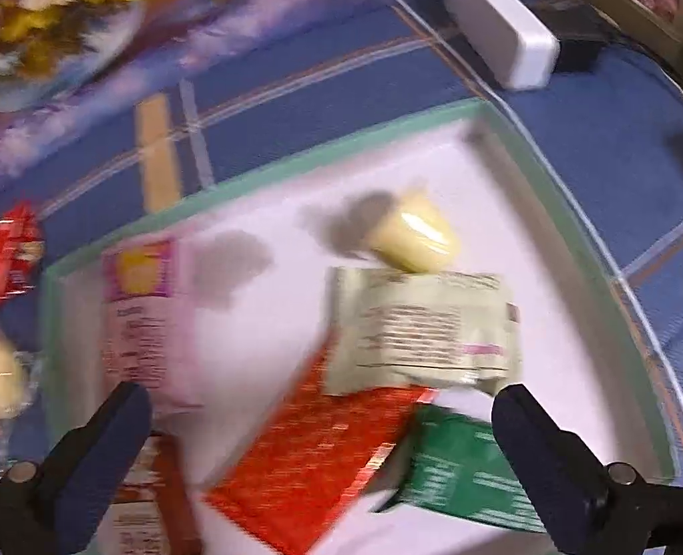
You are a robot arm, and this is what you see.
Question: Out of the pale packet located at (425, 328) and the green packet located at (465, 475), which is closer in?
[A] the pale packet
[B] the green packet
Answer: [B]

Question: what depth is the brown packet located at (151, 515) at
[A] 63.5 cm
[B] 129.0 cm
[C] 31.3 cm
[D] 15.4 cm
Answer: [D]

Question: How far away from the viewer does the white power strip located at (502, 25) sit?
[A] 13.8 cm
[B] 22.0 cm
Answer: [B]

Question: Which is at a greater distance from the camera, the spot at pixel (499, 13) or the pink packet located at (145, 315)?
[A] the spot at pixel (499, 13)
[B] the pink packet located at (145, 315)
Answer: [A]

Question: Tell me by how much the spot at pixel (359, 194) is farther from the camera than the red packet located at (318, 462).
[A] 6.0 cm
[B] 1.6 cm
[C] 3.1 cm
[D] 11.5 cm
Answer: [A]

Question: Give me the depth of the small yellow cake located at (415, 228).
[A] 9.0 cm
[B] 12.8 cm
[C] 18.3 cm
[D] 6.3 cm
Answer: [C]

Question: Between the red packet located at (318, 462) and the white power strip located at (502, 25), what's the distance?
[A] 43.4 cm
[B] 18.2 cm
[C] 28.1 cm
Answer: [C]

